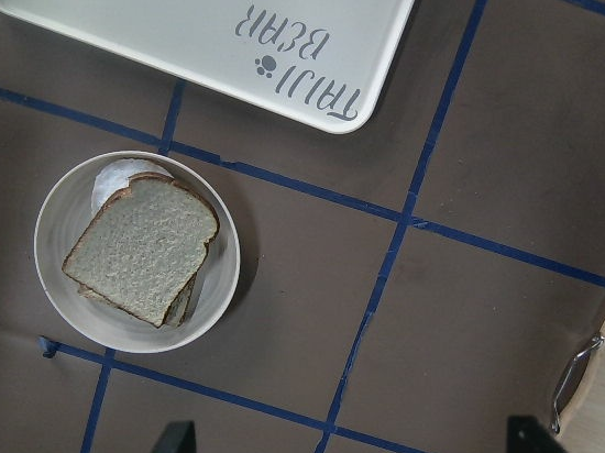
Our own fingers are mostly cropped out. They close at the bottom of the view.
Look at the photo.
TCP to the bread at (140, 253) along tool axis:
31.9 centimeters
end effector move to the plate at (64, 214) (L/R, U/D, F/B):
Left 25.5 centimeters, up 5.6 centimeters, forward 34.6 centimeters
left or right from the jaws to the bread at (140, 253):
Left
